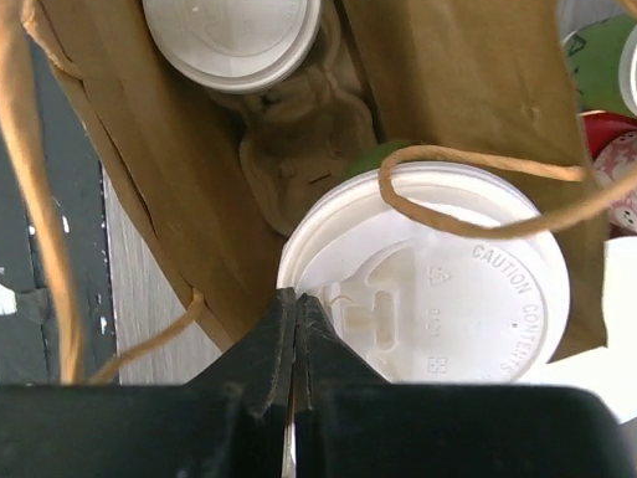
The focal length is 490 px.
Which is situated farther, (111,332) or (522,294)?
(111,332)

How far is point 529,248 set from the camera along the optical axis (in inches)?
5.28

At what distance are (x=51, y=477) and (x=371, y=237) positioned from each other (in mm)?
112

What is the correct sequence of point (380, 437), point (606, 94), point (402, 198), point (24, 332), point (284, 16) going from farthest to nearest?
point (24, 332) → point (606, 94) → point (284, 16) → point (402, 198) → point (380, 437)

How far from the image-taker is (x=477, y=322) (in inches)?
5.66

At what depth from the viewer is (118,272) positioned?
1.349ft

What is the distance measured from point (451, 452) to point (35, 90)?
1.331 feet

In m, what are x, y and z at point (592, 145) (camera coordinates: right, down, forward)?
(0.246, -0.083, 0.440)

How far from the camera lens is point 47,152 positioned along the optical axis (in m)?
0.371

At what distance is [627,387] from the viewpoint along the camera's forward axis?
0.496 meters

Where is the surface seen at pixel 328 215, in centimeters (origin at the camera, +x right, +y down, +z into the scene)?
(0.3, -0.7, 13.7)

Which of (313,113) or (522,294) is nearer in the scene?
(522,294)

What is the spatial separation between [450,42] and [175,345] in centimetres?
36.0

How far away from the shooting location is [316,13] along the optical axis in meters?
0.241

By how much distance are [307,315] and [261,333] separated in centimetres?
1.5

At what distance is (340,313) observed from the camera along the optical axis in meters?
0.143

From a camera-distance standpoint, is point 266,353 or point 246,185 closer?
point 266,353

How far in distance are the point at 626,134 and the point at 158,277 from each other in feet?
1.406

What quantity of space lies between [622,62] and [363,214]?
285 millimetres

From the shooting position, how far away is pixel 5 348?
41.2 cm

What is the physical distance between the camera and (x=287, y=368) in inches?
3.33

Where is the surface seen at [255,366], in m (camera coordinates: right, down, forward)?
(-0.011, 0.022, 0.083)

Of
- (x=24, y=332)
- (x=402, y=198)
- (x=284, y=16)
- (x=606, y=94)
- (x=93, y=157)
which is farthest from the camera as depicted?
(x=24, y=332)
